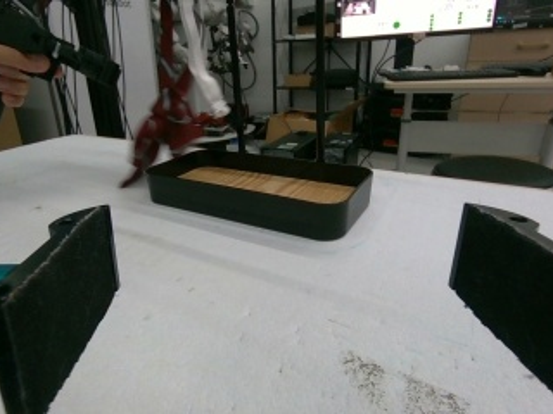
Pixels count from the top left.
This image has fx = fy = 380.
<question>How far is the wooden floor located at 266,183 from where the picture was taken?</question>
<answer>372 millimeters</answer>
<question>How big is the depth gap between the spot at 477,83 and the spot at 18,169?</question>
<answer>784 millimeters</answer>
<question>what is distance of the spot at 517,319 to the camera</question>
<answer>78 millimeters</answer>
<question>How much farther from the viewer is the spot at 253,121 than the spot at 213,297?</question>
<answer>3131 millimeters</answer>
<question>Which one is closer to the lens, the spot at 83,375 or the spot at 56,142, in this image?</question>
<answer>the spot at 83,375</answer>
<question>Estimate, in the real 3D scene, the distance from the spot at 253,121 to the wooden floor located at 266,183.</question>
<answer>3075 millimeters</answer>
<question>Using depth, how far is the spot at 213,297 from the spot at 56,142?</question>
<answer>551 millimeters</answer>
